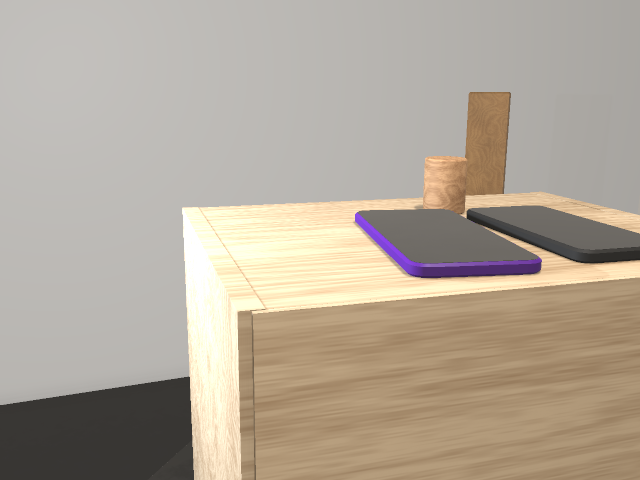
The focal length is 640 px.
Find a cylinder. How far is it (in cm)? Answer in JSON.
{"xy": [445, 183], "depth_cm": 51.2}
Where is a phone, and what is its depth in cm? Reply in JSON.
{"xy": [444, 244], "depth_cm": 38.4}
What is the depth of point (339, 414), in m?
0.311
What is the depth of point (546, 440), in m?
0.353
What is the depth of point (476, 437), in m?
0.338
